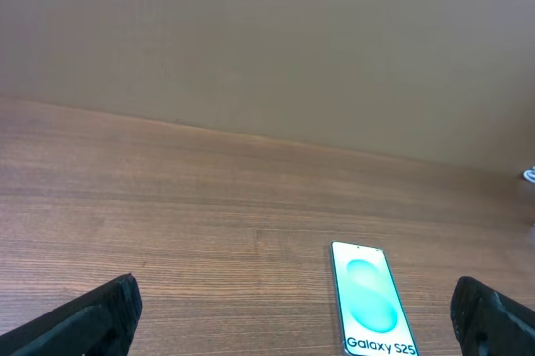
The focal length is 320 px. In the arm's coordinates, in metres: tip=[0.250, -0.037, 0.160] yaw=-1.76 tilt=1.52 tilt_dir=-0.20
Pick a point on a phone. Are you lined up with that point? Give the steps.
Phone: at (374, 320)
Spot straight below the gripper: below the image
Gap right in the image ~ 0.116 m
Gap up in the image ~ 0.135 m
Image right, in the arm's axes = (cos(yaw), sin(yaw)) = (cos(-1.76), sin(-1.76)) = (-0.188, -0.982)
Image up, in the arm's axes = (-sin(yaw), cos(yaw)) = (0.982, -0.188)
Move = gap right * image right + gap up * image up = 0.116 * (-0.188, -0.982) + 0.135 * (0.982, -0.188) = (0.111, -0.139) m
Target = tip + move = (0.250, -0.037) + (0.111, -0.139) = (0.361, -0.176) m
Length of the move = sqrt(0.111**2 + (-0.139)**2) = 0.178 m
Lined up (within 0.02 m)? 0.178 >= 0.02, so no
